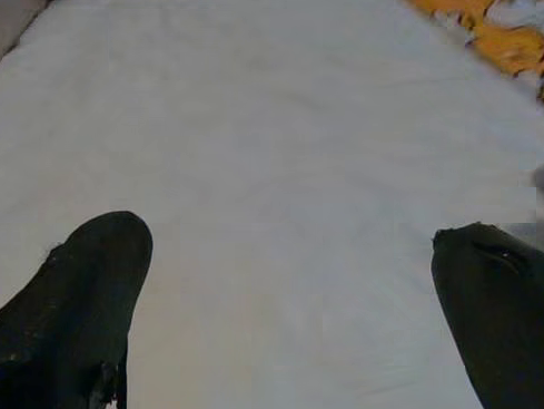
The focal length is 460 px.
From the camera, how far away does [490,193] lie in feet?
1.416

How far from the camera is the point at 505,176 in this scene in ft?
1.472

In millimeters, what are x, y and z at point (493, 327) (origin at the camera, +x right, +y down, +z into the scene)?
(38, 21, 80)

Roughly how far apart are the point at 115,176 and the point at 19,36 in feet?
1.624

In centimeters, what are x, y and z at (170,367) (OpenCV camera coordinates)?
(-6.8, 10.9, 30.0)

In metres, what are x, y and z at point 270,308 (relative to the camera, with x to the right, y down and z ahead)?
(-0.001, 0.077, 0.338)

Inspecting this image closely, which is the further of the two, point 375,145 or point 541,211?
point 375,145

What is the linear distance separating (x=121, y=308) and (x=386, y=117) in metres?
0.499

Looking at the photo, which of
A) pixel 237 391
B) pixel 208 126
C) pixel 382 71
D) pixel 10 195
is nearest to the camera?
pixel 237 391

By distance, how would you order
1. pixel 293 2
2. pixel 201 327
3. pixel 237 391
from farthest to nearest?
pixel 293 2
pixel 201 327
pixel 237 391

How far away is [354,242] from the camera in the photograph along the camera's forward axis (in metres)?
0.389

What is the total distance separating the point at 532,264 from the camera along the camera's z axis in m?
0.077

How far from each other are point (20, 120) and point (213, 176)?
11.03 inches

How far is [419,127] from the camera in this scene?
0.521 meters

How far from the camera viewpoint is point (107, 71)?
2.133 feet

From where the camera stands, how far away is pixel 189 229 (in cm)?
40.4

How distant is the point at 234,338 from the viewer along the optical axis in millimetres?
319

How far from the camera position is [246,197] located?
0.436m

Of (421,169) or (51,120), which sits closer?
(421,169)

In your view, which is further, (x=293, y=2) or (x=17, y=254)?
(x=293, y=2)

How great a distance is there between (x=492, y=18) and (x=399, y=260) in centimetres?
54.5

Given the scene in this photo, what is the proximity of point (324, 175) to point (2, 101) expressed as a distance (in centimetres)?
44.6

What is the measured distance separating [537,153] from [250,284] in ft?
1.096
